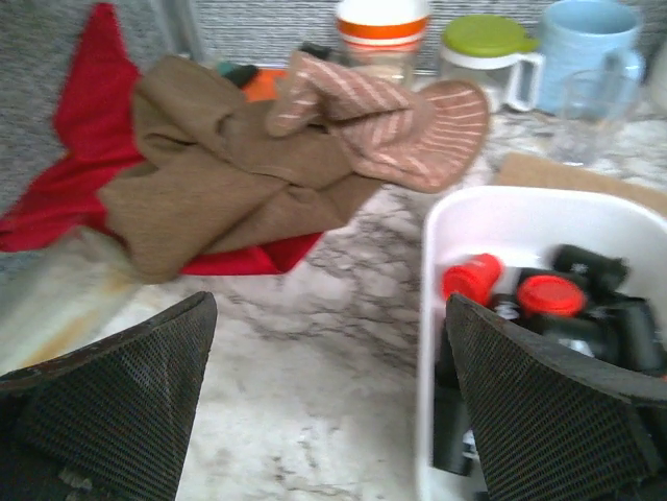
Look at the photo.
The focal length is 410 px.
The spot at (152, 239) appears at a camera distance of 11.4 inches.
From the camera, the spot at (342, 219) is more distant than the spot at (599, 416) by 11.7 inches.
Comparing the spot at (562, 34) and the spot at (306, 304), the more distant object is the spot at (562, 34).
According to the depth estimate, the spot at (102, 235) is 12.2 inches from the camera.
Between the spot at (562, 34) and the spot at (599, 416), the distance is 17.3 inches.
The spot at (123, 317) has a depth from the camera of 12.6 inches.
